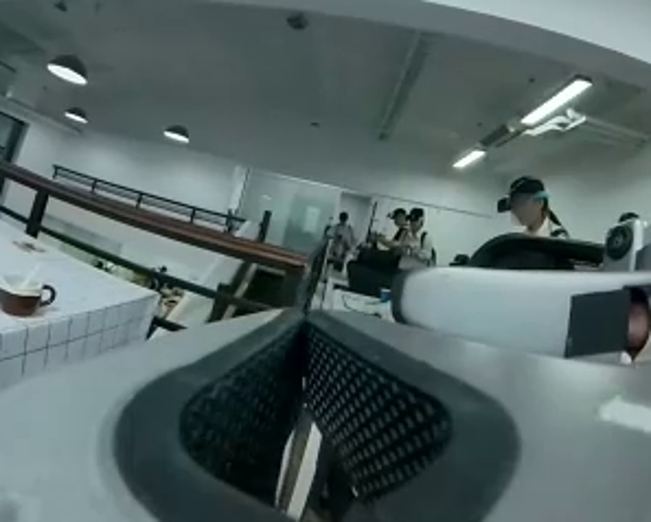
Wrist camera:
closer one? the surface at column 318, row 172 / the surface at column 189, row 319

The surface at column 189, row 319, it seems.

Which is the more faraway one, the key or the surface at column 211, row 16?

The camera can't see the key from here.

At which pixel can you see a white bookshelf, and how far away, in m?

I can't see the white bookshelf here.

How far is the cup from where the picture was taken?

Depth: 0.55 meters.

